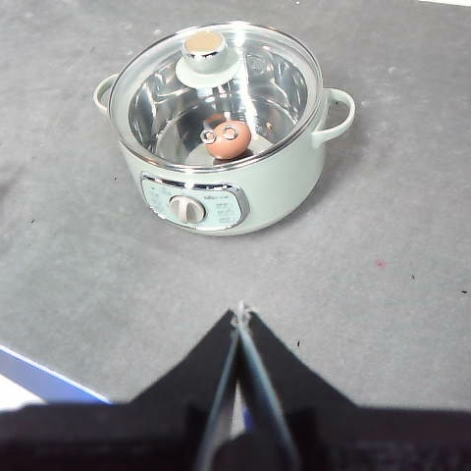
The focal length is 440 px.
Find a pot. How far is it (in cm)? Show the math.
Position in the image: (256, 201)
Endpoints: (140, 189), (315, 58)
Span in pixels = √((315 − 140)² + (189 − 58)²) = 219 px
Real span ≈ 24.3 cm
Depth = focal length × real span ÷ span in pixels = 440 × 24.3 ÷ 219 = 48.8 cm
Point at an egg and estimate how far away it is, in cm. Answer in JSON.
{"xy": [235, 137], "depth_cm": 52.9}
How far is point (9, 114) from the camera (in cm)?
71.4
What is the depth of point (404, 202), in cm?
54.0
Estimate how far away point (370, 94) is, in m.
0.64
